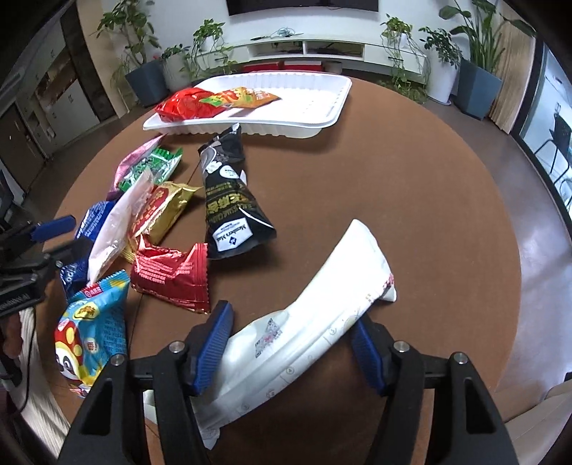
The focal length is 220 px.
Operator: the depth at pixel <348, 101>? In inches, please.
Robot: About 10.0in from the camera.
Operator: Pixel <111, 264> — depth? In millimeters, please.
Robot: Maybe 162mm.
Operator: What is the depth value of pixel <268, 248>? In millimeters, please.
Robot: 158mm or so.
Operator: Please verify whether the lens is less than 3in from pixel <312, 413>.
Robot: no
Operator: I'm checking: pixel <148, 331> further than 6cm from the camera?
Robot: yes
